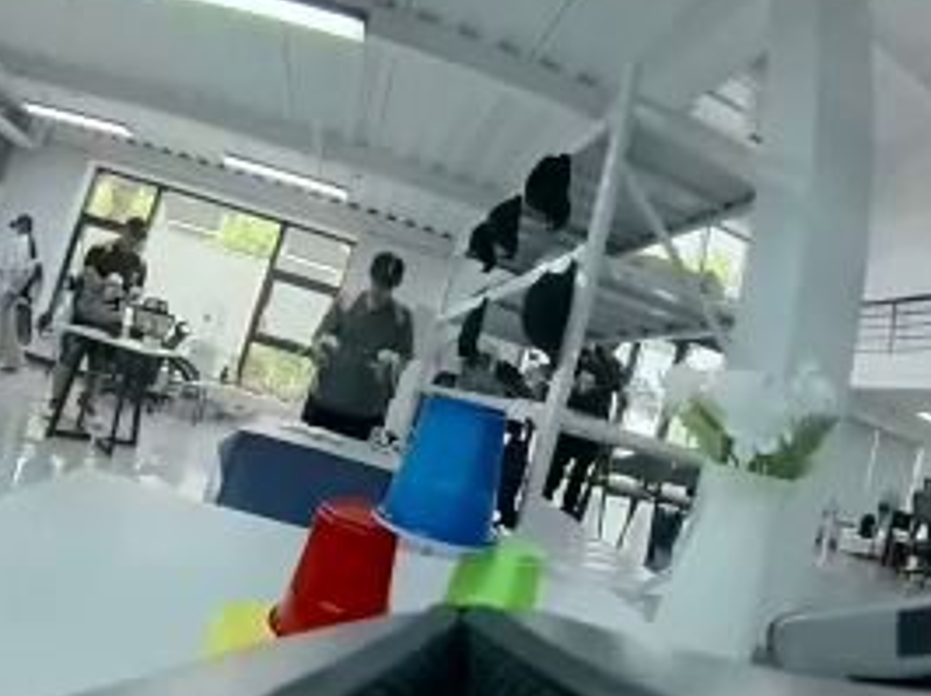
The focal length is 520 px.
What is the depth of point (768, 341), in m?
1.189
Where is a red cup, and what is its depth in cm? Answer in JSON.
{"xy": [344, 582], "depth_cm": 26.7}
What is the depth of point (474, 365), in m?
2.042
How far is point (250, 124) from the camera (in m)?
4.197
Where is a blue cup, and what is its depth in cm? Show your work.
Position in the image: (442, 487)
Edge pixels: (431, 542), (466, 402)
Apparent size = √((466 - 431)² + (542 - 402)²) = 144 px
True size ≈ 7.6 cm
Distance = focal length · true size / apparent size = 520 · 7.6 / 144 = 27.4 cm
